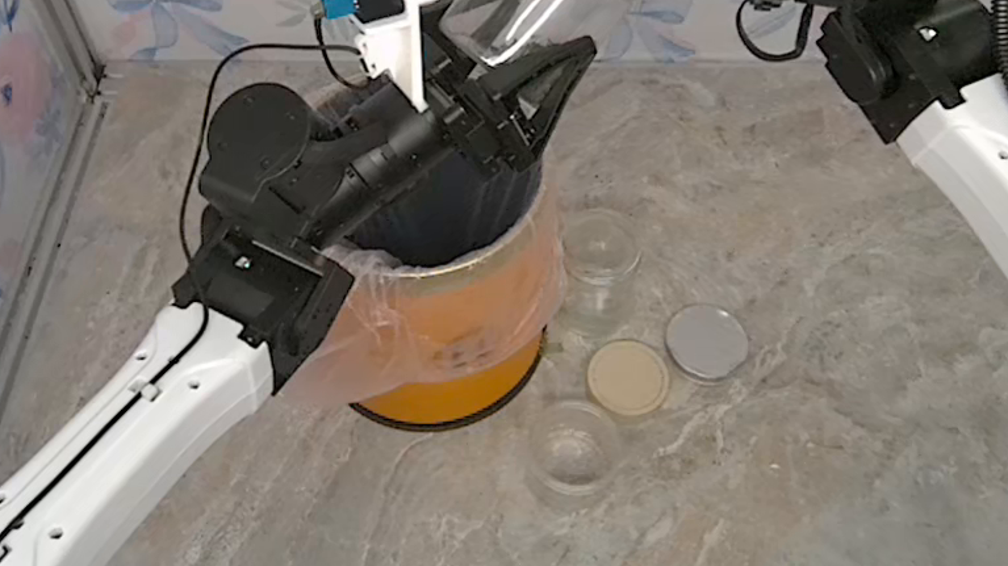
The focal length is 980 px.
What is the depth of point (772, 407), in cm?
95.5
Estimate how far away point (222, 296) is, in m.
0.55
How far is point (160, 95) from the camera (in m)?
1.21
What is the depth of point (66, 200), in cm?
113.6
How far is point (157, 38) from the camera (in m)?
1.24
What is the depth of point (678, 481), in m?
0.91
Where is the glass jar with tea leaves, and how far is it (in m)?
(599, 247), 0.937 m
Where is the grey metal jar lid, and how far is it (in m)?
(701, 342), 0.992 m
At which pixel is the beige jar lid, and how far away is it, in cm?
(624, 377), 95.8 cm
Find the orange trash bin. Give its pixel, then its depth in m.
(467, 344), 0.822 m
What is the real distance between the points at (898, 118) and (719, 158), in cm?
60.5
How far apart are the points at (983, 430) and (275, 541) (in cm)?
67.0
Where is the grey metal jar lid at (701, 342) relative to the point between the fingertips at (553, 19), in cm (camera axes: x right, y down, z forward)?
16.9, 26.8, 38.2
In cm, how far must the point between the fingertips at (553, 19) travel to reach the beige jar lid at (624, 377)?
46.5
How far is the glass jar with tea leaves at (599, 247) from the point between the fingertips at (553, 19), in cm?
37.2
